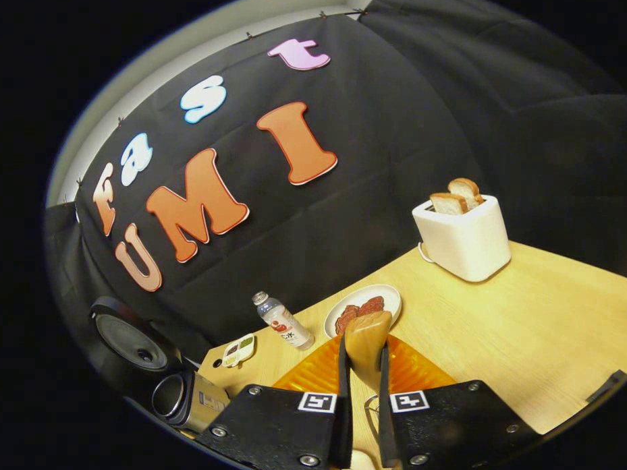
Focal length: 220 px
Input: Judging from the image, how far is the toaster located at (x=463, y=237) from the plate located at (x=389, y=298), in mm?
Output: 245 millimetres
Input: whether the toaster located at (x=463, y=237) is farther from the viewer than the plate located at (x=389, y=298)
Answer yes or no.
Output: No
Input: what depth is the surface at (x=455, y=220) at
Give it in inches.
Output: 11.5 inches
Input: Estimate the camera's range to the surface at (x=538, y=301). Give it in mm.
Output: 178 millimetres
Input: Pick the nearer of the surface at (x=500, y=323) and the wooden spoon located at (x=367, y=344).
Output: The wooden spoon located at (x=367, y=344)
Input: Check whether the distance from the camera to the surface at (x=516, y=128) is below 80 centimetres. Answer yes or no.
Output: Yes
